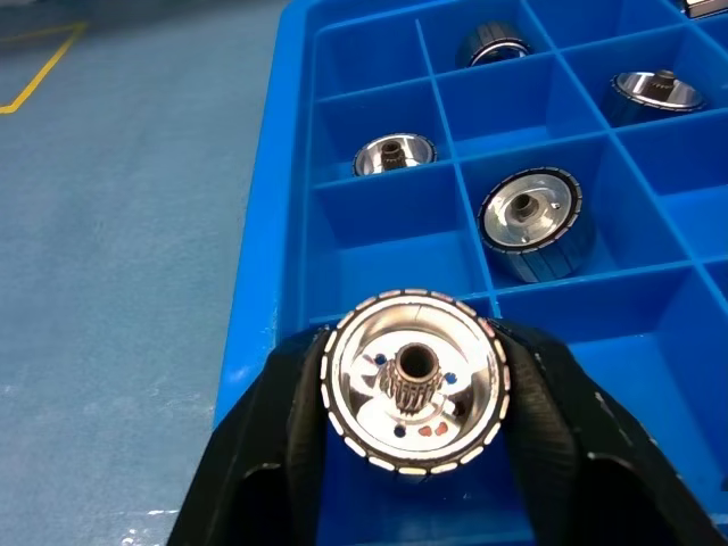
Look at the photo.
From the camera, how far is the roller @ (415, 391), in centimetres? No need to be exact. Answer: 9 cm.
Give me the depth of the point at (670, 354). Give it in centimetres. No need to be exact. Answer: 13 cm.
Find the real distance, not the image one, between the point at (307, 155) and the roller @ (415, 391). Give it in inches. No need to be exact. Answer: 4 in.
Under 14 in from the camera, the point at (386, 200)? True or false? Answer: True.
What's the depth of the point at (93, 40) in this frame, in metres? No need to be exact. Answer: 0.39 m.
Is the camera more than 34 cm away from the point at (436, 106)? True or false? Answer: False.
